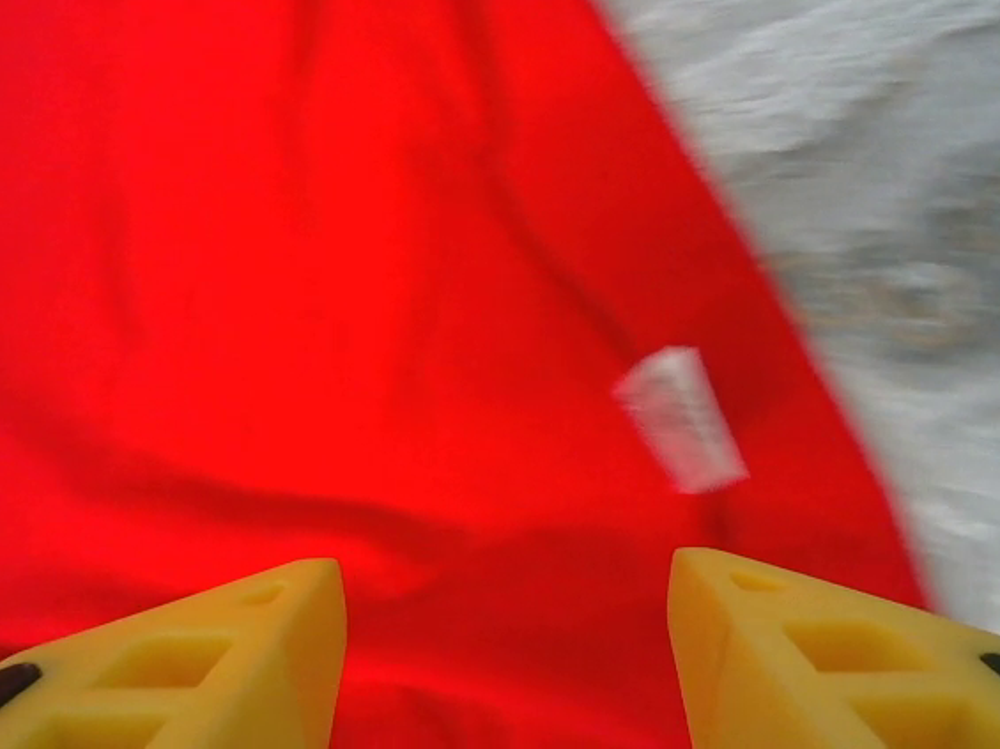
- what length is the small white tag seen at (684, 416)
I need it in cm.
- It measures roughly 3.7 centimetres.
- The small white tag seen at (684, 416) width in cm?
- roughly 2.0 centimetres
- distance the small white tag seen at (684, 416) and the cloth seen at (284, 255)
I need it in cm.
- They're about 13.2 centimetres apart.
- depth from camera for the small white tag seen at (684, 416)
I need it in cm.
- Its depth is about 17.6 centimetres.
